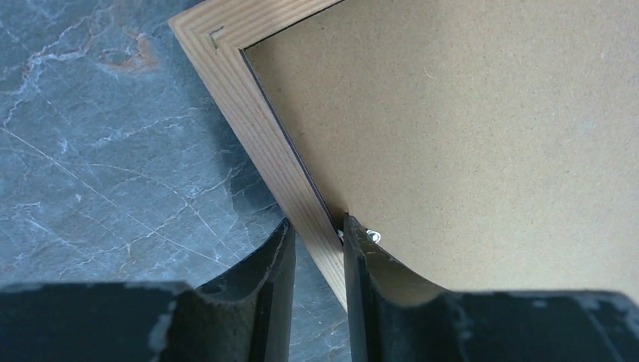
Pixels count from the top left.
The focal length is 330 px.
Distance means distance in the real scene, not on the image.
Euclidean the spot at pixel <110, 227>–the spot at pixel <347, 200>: 10.8 centimeters.
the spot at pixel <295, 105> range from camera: 12.8 centimeters.
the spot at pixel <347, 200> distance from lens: 15.3 centimeters.
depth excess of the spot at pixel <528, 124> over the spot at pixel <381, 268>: 5.8 centimeters.
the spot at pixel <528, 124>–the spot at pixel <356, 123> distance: 7.9 centimeters.
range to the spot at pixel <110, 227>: 14.5 centimeters.
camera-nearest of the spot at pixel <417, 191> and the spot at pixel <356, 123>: The spot at pixel <356, 123>.
